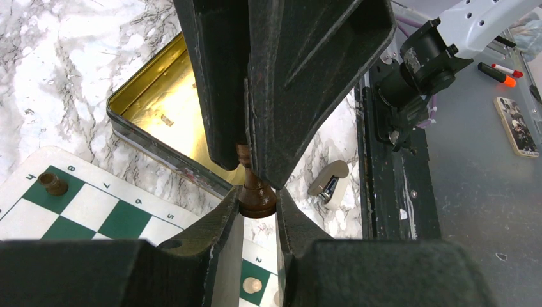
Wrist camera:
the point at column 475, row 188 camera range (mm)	506
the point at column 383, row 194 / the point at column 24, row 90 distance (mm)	472
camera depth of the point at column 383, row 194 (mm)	424
